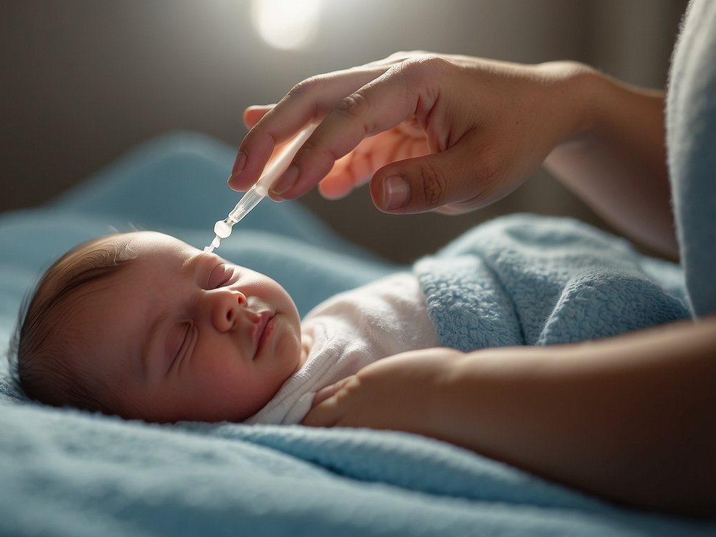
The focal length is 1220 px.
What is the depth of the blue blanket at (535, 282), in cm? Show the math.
Edges: (420, 285), (680, 266)
True span ≈ 11.4 cm
Apparent span = √((680 - 420)² + (285 - 266)²) = 261 px
Depth = focal length · true span / apparent span = 1220 · 11.4 / 261 = 53.3 cm
